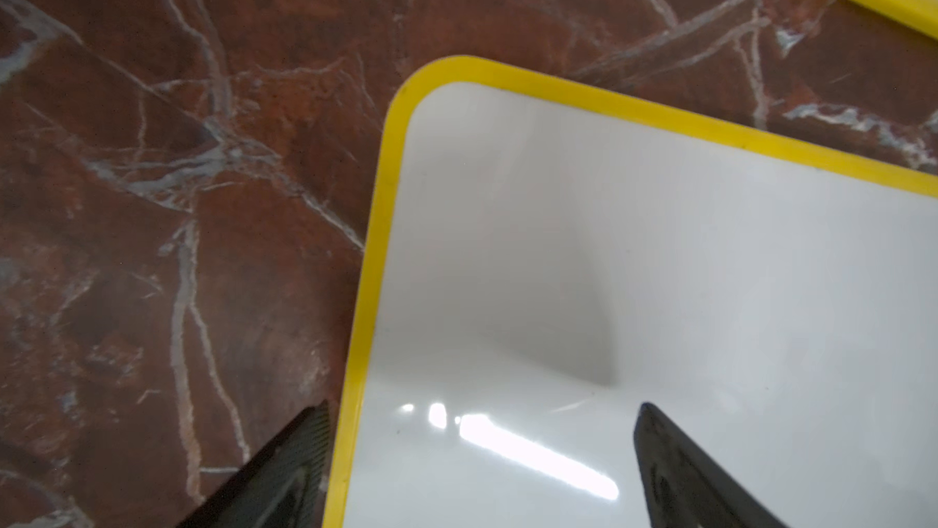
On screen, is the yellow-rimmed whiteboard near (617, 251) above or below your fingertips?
above

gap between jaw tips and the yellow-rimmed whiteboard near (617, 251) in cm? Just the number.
6.1

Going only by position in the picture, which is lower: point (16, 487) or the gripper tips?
point (16, 487)

